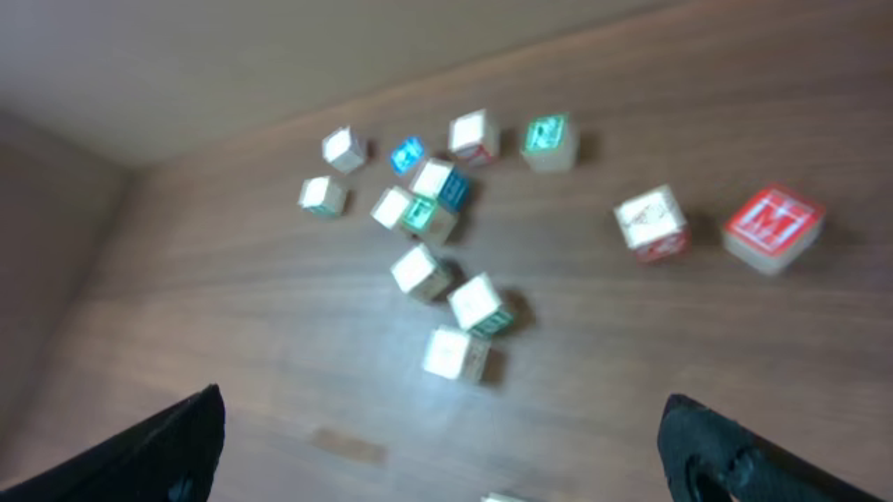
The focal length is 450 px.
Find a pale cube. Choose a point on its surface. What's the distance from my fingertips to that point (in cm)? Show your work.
Where the fingertips would meet: at (441, 415), depth ≈ 9.5 cm
Pale cube: at (484, 318), depth ≈ 31.2 cm
Forward = object depth - fingertip depth = 31.2 - 9.5 = 21.7 cm
Right of the fingertips ≈ 2.9 cm
Down from the fingertips ≈ 1.3 cm
Distance = sqrt(forward^2 + right^2 + down^2) = sqrt(21.7^2 + 2.9^2 + 1.3^2) = 21.9 cm
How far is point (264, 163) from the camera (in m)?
0.62
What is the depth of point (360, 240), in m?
0.46
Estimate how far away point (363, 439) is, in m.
0.36
